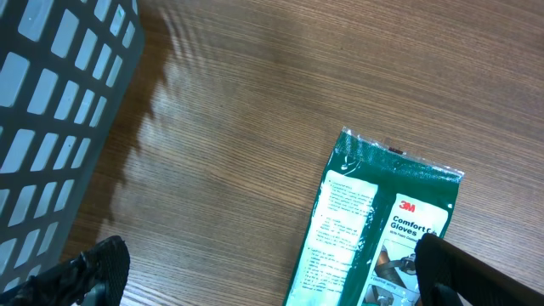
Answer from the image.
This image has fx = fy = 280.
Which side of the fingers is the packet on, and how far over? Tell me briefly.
Roughly 11.0cm right.
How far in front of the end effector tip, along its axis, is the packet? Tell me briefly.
It's 15.1cm.
